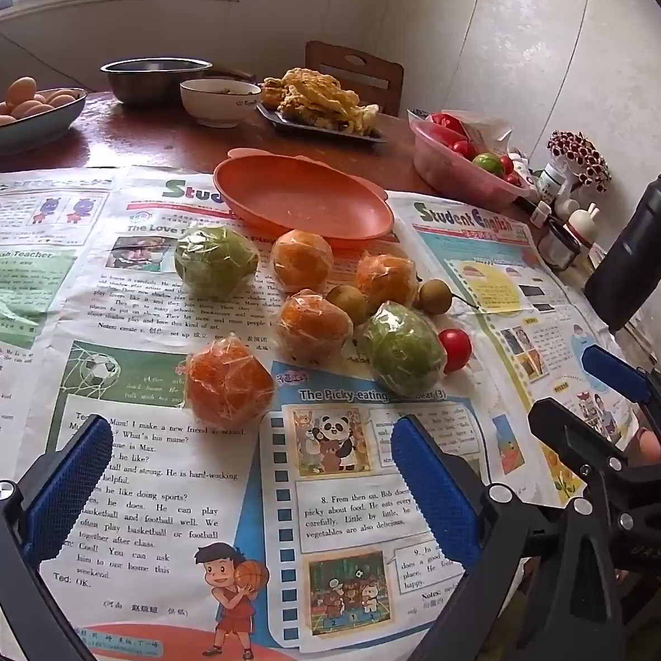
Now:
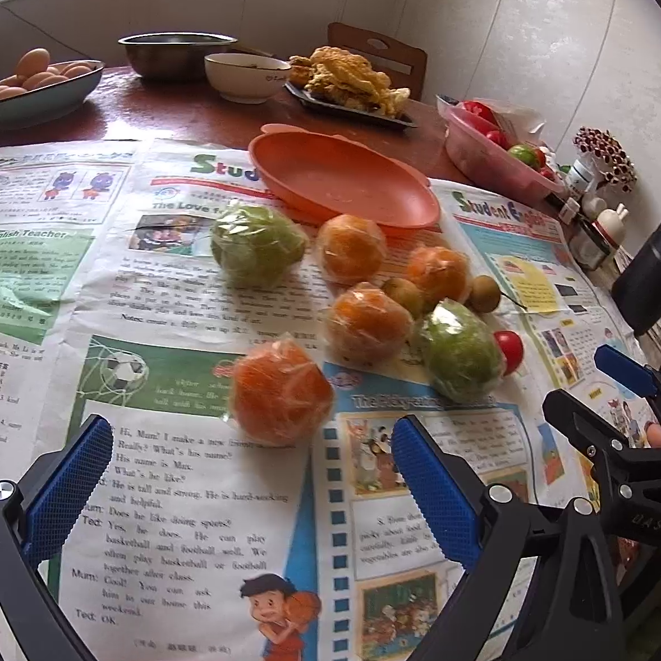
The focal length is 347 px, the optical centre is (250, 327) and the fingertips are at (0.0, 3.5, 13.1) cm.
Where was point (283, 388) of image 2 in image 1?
[224, 377]
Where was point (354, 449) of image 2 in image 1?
[299, 436]
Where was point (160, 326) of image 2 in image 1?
[131, 333]
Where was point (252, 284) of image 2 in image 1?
[211, 295]
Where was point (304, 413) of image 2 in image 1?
[244, 399]
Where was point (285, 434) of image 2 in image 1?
[228, 417]
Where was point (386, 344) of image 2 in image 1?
[325, 342]
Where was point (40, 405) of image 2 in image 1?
[29, 400]
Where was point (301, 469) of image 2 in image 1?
[250, 452]
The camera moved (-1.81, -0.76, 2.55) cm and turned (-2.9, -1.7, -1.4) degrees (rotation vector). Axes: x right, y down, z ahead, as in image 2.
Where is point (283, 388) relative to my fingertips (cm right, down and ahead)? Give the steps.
Match in image 1: (224, 377)
Lens distortion: small
Corrected for the turn = (224, 377) rotated by (2.9, 1.7, 1.4) degrees = (233, 359)
Disparity in x = 233 - 283 = -50 px
Pixels from centre = 233 - 250 = -17 px
Depth = (focal length * move right - pixels from centre * move ahead) / disparity = (347 * (-1.81) - (-17) * 2.55) / (-50) = (-628.07 - (-43.35)) / (-50) = -584.72 / (-50) = 11.7 cm
Right of the camera = (x - centre x) * depth / focal length = (283 - 250) * 11.7 / 347 = 1.1 cm
Down from the camera = (y - centre y) * depth / focal length = (388 - 327) * 11.7 / 347 = 2.1 cm
Offset = (right, down, depth) - fingertips = (1.1, 2.1, 11.7) - (0.0, 3.5, 13.1) = (1.1, -1.4, -1.4) cm
Is that point where the fingertips would close? maybe
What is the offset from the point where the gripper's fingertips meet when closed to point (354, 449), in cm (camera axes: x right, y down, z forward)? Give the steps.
Match in image 1: (299, 436)
Lens distortion: too large to triangulate
Estimated depth ~ 14.1 cm
Right of the camera ~ 4.6 cm
Down from the camera ~ 5.4 cm
Offset = (right, down, depth) - fingertips = (4.6, 5.4, 14.1) - (0.0, 3.5, 13.1) = (4.6, 1.9, 1.0) cm
Is that point where the fingertips would close? no
